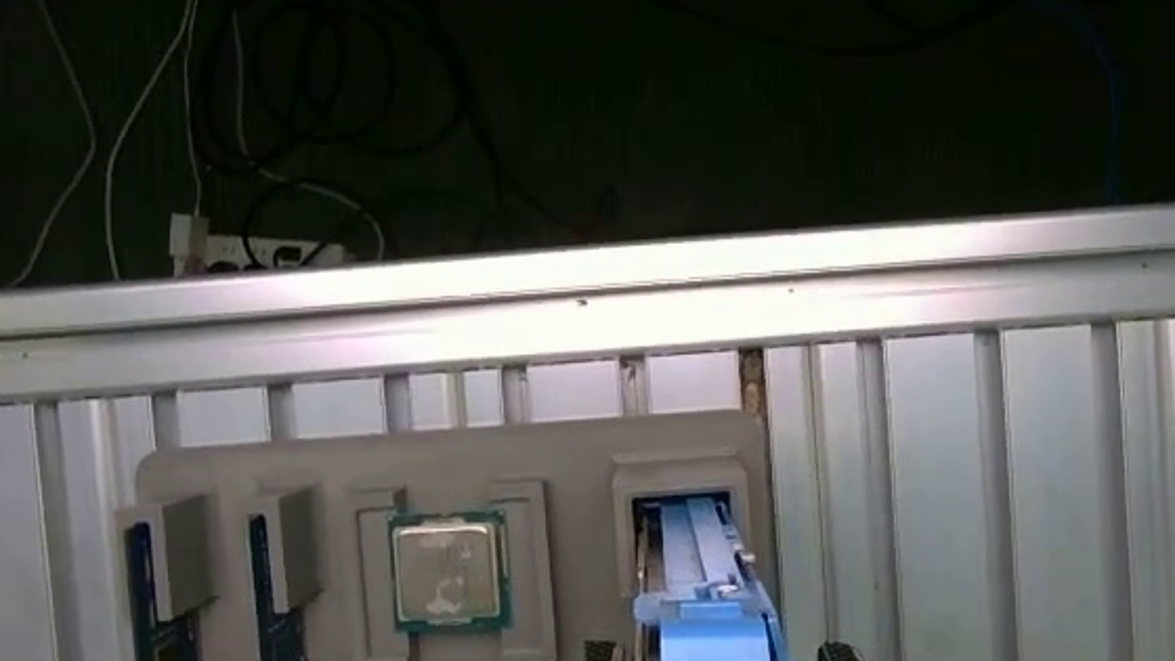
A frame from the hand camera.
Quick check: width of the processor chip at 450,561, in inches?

about 1.4 in

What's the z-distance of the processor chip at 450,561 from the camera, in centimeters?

about 25.9 cm

